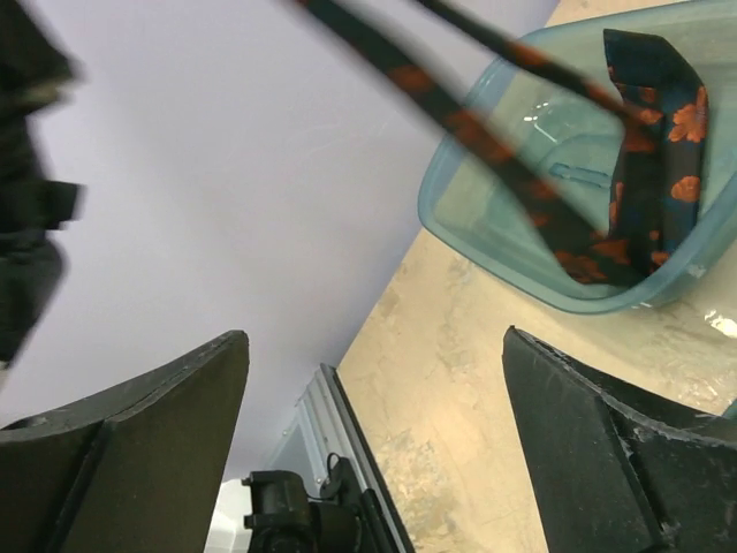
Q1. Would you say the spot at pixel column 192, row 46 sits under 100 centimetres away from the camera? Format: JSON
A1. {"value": true}

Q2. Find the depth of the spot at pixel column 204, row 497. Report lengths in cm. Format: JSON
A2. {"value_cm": 11.2}

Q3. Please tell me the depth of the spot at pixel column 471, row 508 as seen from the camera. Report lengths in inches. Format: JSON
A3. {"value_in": 16.9}

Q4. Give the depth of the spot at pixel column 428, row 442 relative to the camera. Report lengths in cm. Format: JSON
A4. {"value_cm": 51.0}

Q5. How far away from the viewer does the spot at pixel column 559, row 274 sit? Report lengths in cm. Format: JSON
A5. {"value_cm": 44.4}

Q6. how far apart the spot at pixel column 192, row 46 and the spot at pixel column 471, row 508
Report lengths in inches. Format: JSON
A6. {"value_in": 23.3}

